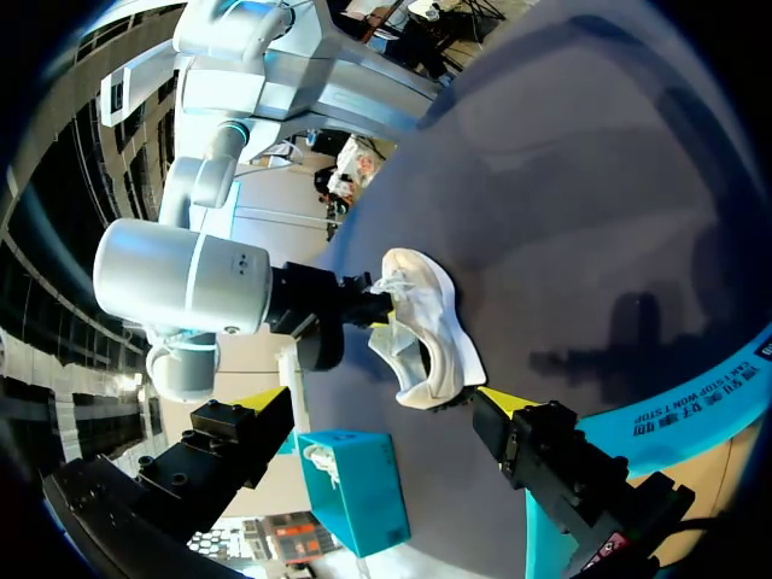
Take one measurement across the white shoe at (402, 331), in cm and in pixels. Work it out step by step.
Actual span ~ 14.0 cm
Edge pixels: (368, 344), (455, 312)
Span in pixels = sqrt((455 - 368)**2 + (344 - 312)**2) = 93 px
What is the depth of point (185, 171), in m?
0.422
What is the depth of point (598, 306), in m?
0.205
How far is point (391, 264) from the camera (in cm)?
43.1
